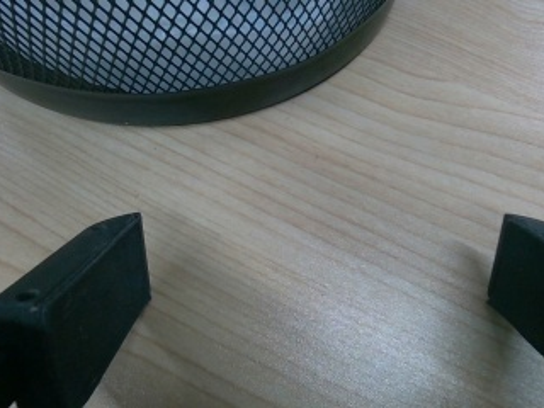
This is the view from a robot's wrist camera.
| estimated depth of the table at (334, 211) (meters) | 0.118 |
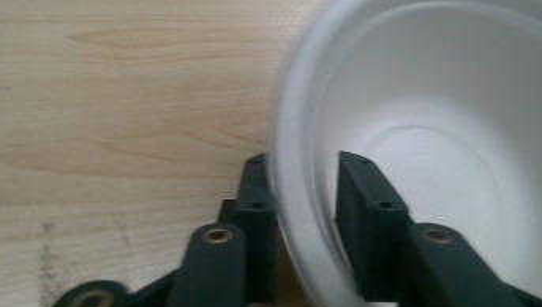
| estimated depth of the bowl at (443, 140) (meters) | 0.121 |
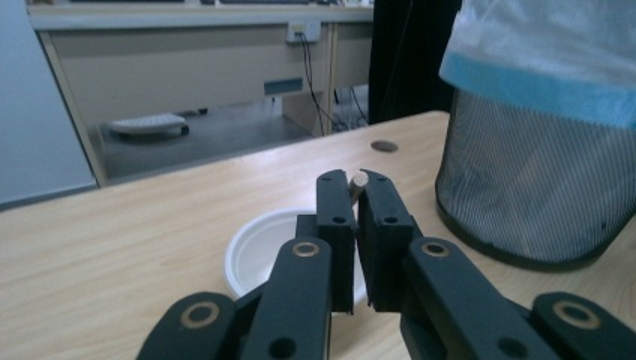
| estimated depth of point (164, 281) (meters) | 0.304 |
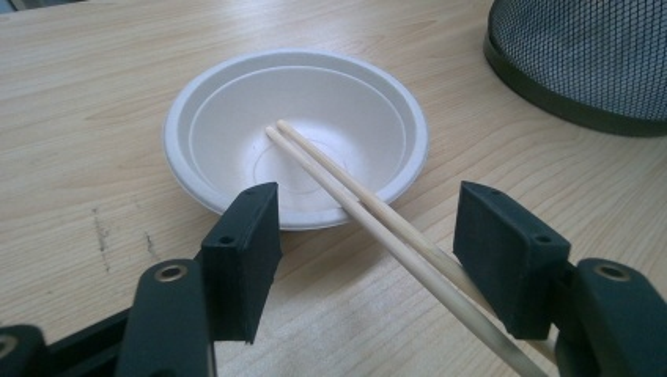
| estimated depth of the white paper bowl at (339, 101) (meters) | 0.213 |
